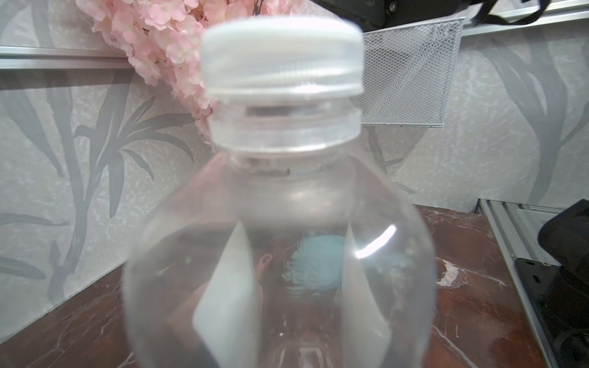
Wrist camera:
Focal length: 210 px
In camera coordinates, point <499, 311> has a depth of 30.8 centimetres.
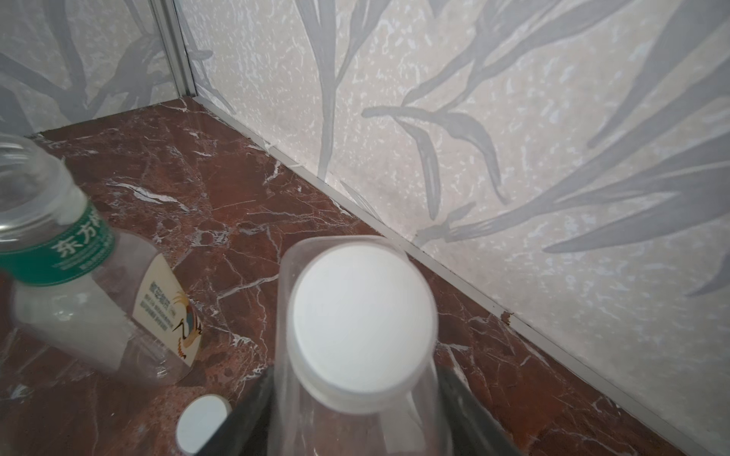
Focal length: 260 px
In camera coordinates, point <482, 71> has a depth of 25.3 centimetres.
